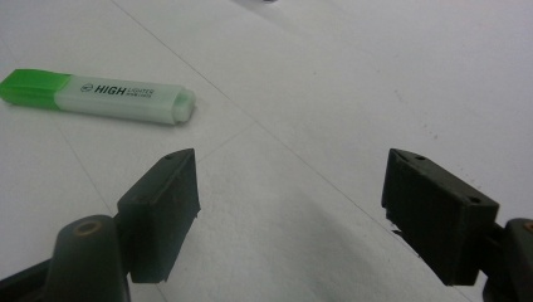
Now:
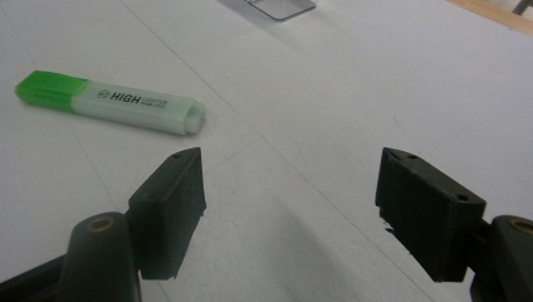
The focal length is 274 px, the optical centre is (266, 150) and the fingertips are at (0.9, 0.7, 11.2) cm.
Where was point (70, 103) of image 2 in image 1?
[54, 100]
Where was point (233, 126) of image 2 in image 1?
[225, 112]
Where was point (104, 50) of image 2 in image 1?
[89, 45]
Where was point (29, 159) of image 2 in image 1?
[15, 160]
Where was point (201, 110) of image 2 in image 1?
[190, 97]
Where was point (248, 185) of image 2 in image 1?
[243, 172]
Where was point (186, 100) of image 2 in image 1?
[173, 87]
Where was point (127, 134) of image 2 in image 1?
[115, 127]
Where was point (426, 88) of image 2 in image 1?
[429, 59]
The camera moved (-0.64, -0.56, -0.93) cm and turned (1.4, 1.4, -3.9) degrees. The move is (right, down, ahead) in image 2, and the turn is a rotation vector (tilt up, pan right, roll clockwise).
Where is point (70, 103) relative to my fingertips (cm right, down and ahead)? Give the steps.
Same point in image 1: (54, 100)
Lens distortion: small
Corrected for the turn = (54, 100) rotated by (-1.4, -1.4, 3.9) degrees = (48, 91)
Shift in x = 48 - 70 = -22 px
Pixels from centre = 48 - 266 = -218 px
Depth = (focal length × move right - pixels from centre × move ahead) / shift = (274 × (-0.64) - (-218) × (-0.93)) / (-22) = (-175.36 - 202.74) / (-22) = -378.1 / (-22) = 17.2 cm
Right of the camera = (x - centre x) × depth / focal length = (70 - 266) × 17.2 / 274 = -12.3 cm
Down from the camera = (y - centre y) × depth / focal length = (103 - 150) × 17.2 / 274 = -3.0 cm
Offset = (right, down, depth) - fingertips = (-12.3, -3.0, 17.2) - (0.9, 0.7, 11.2) = (-13.2, -3.7, 6.0) cm
Between the fingers? no
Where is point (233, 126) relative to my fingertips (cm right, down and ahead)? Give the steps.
Same point in image 1: (225, 112)
Lens distortion: small
Corrected for the turn = (225, 112) rotated by (-1.4, -1.4, 3.9) degrees = (221, 116)
Shift in x = 221 - 233 = -12 px
Pixels from centre = 221 - 266 = -45 px
Depth = (focal length × move right - pixels from centre × move ahead) / shift = (274 × (-0.64) - (-45) × (-0.93)) / (-12) = (-175.36 - 41.85) / (-12) = -217.21 / (-12) = 18.1 cm
Right of the camera = (x - centre x) × depth / focal length = (233 - 266) × 18.1 / 274 = -2.2 cm
Down from the camera = (y - centre y) × depth / focal length = (126 - 150) × 18.1 / 274 = -1.6 cm
Offset = (right, down, depth) - fingertips = (-2.2, -1.6, 18.1) - (0.9, 0.7, 11.2) = (-3.1, -2.3, 6.9) cm
Between the fingers? no
